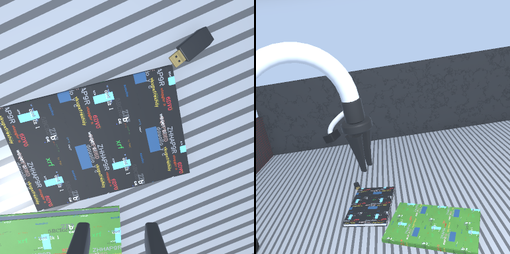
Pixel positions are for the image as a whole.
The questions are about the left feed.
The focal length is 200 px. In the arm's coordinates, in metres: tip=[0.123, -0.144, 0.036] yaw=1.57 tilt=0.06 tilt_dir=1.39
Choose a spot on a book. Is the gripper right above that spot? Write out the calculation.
Book: at (97, 137)
Spot straight below the gripper: (112, 146)
Offset right in the picture ≈ -0.015 m
Offset up in the picture ≈ 0.010 m
Picture right, in the arm's axes = (cos(yaw), sin(yaw)) = (cos(1.57), sin(1.57)) = (0.001, 1.000)
Picture up, in the arm's axes = (-sin(yaw), cos(yaw)) = (-1.000, 0.001)
Move = offset right · picture right + offset up · picture up = -0.015 · (0.001, 1.000) + 0.010 · (-1.000, 0.001) = (-0.010, -0.015) m
Goal = tip + move = (0.123, -0.144) + (-0.010, -0.015) = (0.113, -0.159) m
Length of the move = √((-0.010)² + (-0.015)²) = 0.018 m
Lined up (within 0.02 m)? 0.018 < 0.02, so yes
